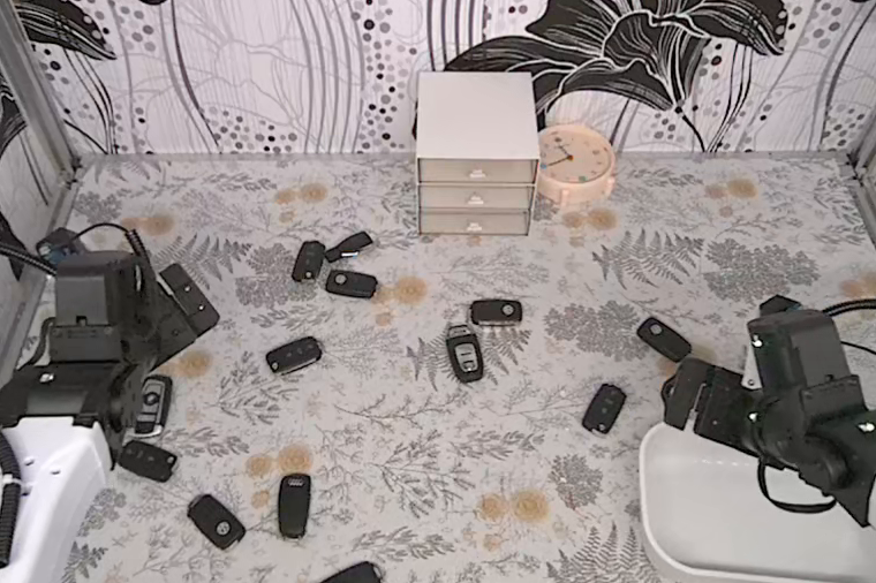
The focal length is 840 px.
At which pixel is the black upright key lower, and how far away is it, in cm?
(294, 489), 90.3 cm
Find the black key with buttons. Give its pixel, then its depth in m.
(306, 350), 1.019 m
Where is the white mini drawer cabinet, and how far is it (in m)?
(477, 130), 1.069 m
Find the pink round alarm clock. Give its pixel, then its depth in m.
(573, 159), 1.195 m
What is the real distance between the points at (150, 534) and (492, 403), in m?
0.399
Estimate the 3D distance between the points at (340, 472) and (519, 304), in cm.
30.4
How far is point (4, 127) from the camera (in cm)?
112.1
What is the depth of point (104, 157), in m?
1.270
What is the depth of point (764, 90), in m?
1.196
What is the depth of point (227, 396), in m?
0.993
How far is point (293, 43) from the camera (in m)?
1.128
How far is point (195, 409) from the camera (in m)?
0.980
